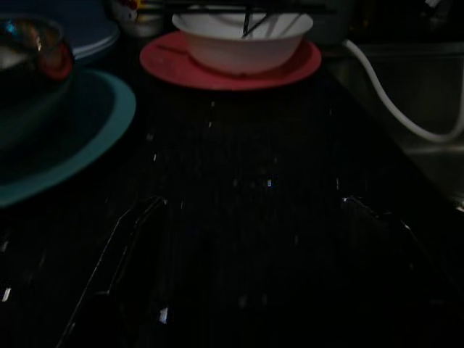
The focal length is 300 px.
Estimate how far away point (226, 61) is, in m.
0.312
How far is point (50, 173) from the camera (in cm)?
19.7
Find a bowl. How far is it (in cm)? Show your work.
Location: (216, 45)
Opposite edges: (187, 43), (299, 43)
Size in the image = 299 − 187 = 112 px
Actual size ≈ 12.1 cm
Distance = focal length × actual size ÷ size in the image = 300 × 12.1 ÷ 112 = 32.4 cm
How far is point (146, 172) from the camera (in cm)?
21.6
